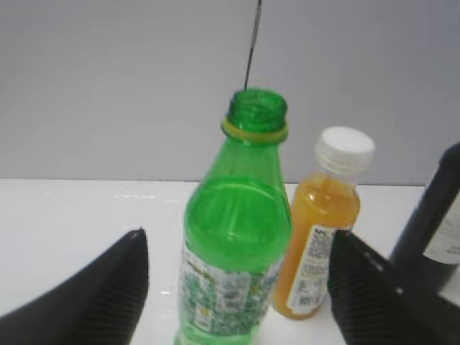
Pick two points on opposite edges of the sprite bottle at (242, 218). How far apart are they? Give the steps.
True span ≈ 5.8 cm
Opposite edges: (184, 214), (291, 222)
Span in pixels = √((291 - 184)² + (222 - 214)²) = 107 px
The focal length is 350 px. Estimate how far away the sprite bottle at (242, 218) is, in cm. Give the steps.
Distance from the camera = focal length × true span / span in pixels = 350 × 5.8 / 107 = 19.0 cm
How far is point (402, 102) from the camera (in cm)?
45.1
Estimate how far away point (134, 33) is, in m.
0.369
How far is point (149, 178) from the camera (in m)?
0.480
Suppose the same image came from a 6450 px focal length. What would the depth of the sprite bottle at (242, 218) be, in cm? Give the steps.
Distance from the camera = focal length × true span / span in pixels = 6450 × 5.8 / 107 = 349.6 cm
